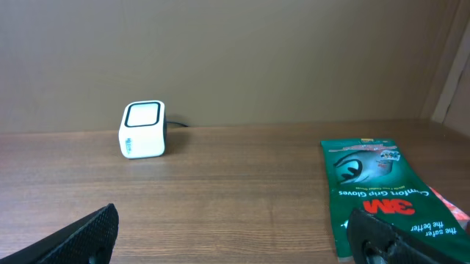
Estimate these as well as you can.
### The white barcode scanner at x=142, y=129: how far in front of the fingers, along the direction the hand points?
Along the tool axis, the white barcode scanner at x=142, y=129 sits beyond the tool tip by 0.374 m.

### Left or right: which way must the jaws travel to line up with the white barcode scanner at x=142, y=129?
Horizontally, the white barcode scanner at x=142, y=129 is offset from the gripper to the left.

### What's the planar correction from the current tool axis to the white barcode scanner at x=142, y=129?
In the end effector's frame, pointing the fingers straight at the white barcode scanner at x=142, y=129 calls for a shift of 0.188 m to the left and 0.129 m down.

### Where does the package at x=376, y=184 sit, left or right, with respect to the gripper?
The lateral correction needed for the package at x=376, y=184 is to the right.

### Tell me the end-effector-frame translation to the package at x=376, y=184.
In the end effector's own frame, reaching the package at x=376, y=184 takes a move of 0.225 m to the right, 0.160 m down and 0.235 m forward.

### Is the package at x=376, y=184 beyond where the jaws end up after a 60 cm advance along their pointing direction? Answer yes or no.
no

